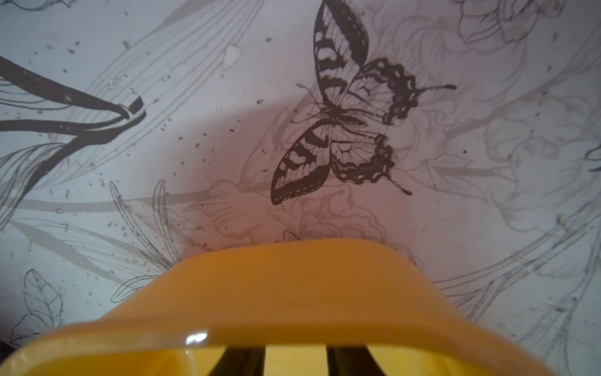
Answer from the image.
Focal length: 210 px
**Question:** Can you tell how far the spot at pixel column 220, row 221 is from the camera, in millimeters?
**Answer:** Looks like 114 millimeters.

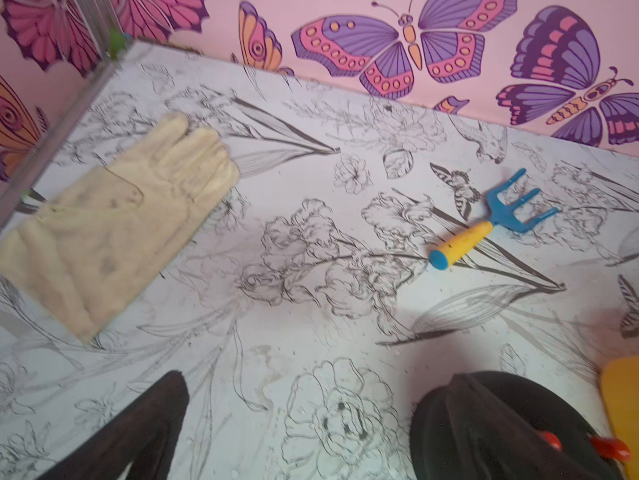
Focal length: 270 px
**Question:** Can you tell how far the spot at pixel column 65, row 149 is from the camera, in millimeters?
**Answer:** Looks like 312 millimeters.

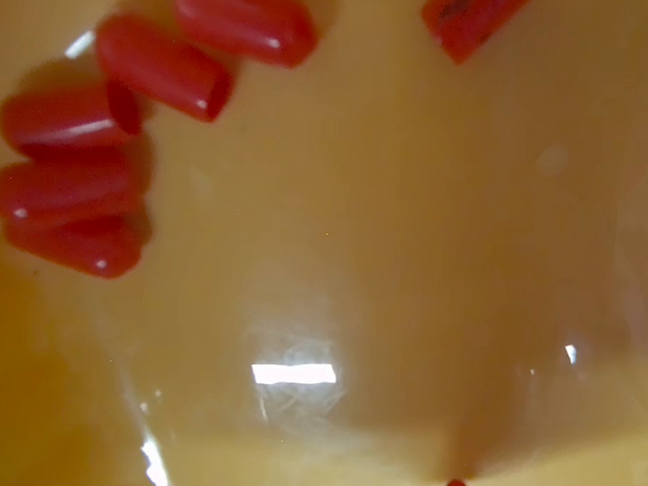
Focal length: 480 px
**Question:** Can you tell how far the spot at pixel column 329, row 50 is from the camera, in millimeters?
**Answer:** Looks like 80 millimeters.

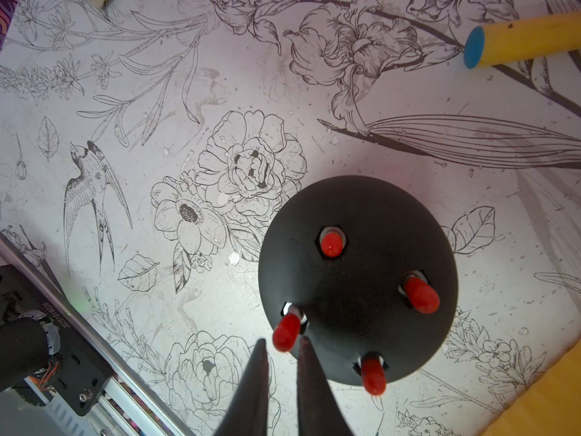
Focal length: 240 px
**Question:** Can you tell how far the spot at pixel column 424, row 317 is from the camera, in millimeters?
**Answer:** Looks like 110 millimeters.

